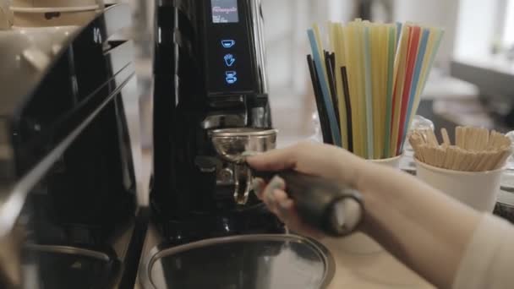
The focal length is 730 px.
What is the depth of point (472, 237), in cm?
59.3
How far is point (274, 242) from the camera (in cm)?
74.3
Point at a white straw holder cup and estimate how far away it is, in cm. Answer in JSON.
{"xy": [363, 238], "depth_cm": 73.0}
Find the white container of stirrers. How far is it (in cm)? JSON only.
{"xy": [463, 164], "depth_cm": 69.9}
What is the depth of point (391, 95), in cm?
73.5
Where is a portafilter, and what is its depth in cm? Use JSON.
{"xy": [299, 186], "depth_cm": 55.5}
